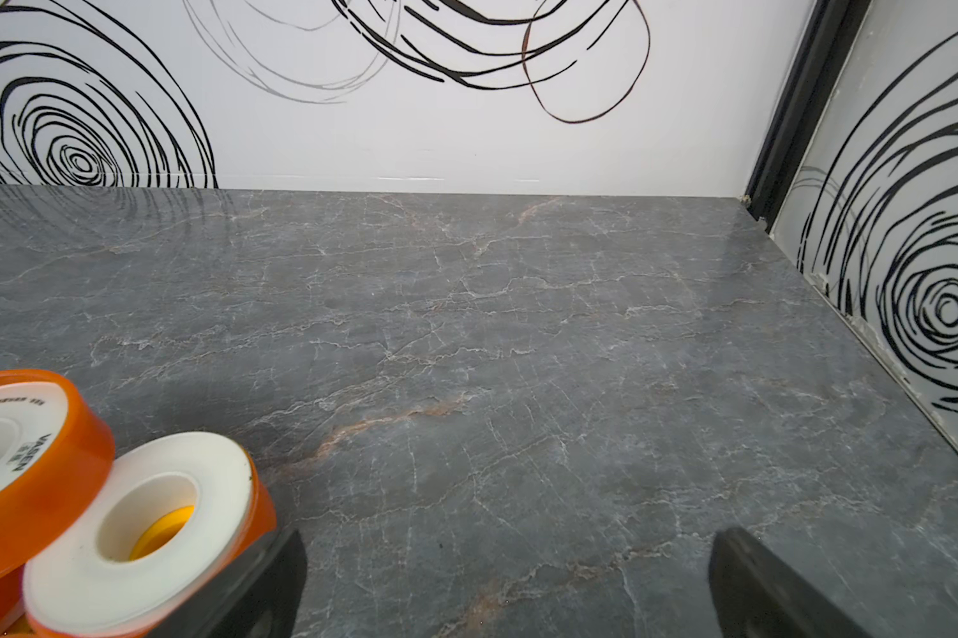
**Question:** Project the fingertip-to-labelled roll at (9, 449) vector onto the approach axis: how long is it?
A) 8.5 cm
B) 2.8 cm
C) 1.6 cm
D) 4.9 cm
**Answer:** D

**Question:** Tell me which way, left or right, the TCP should go for the labelled roll at (9, 449).
A) right
B) left
**Answer:** B

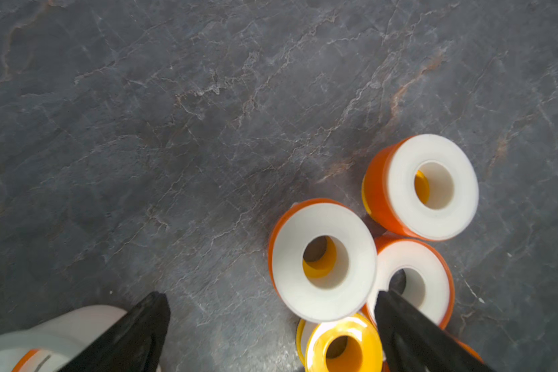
**Question:** Project the fingertip-to-roll at (323, 289) vector onto the approach axis: how long is it?
A) 1.6 cm
B) 3.3 cm
**Answer:** B

**Question:** Tell me which way, left or right, the TCP should go for the roll at (323, 289).
A) left
B) right
**Answer:** B

